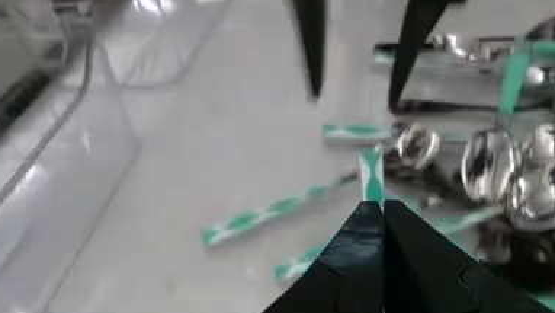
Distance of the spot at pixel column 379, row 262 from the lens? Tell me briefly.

From the lens, the spot at pixel column 379, row 262 is about 0.073 metres away.

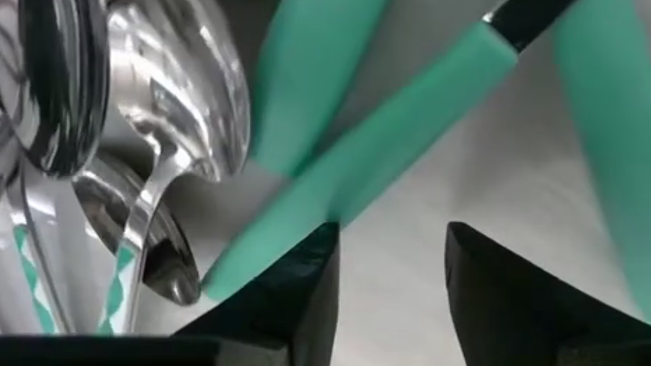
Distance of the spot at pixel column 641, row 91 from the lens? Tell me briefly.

From the lens, the spot at pixel column 641, row 91 is about 0.073 metres away.

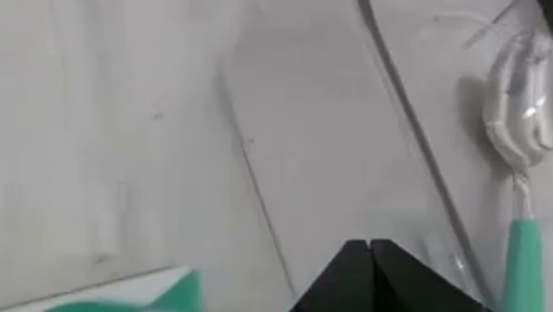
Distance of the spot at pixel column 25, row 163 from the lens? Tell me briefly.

From the lens, the spot at pixel column 25, row 163 is about 0.148 metres away.

